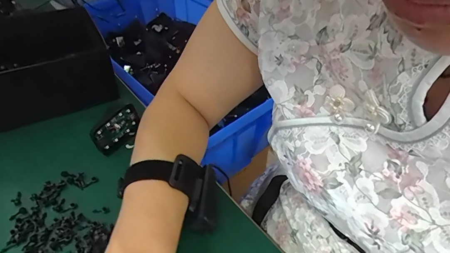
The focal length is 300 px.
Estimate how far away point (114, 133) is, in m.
0.41
